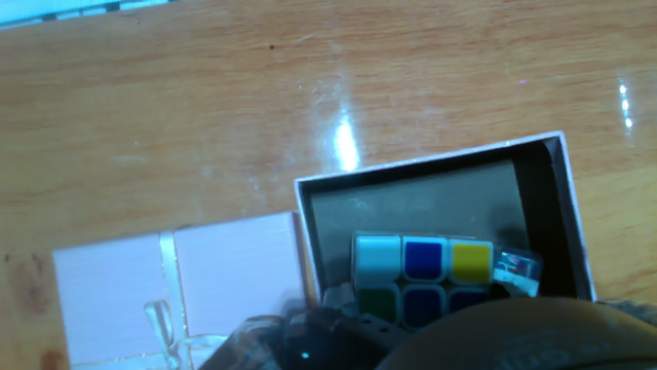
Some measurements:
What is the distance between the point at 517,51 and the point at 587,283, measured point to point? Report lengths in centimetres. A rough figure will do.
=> 16cm.
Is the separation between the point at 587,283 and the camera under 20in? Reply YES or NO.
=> YES.
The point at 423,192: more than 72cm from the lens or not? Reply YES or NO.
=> NO.
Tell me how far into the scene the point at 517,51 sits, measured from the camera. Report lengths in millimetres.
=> 322mm.
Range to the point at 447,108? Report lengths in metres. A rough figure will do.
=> 0.32m.
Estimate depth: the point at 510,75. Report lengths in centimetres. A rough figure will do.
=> 32cm.
